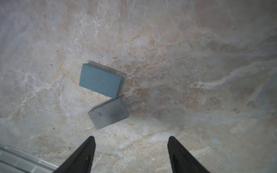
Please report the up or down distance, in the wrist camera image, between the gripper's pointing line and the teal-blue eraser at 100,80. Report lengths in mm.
Jog 46 millimetres up.
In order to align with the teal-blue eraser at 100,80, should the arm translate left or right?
The answer is left.
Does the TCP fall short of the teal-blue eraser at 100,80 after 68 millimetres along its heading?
nope
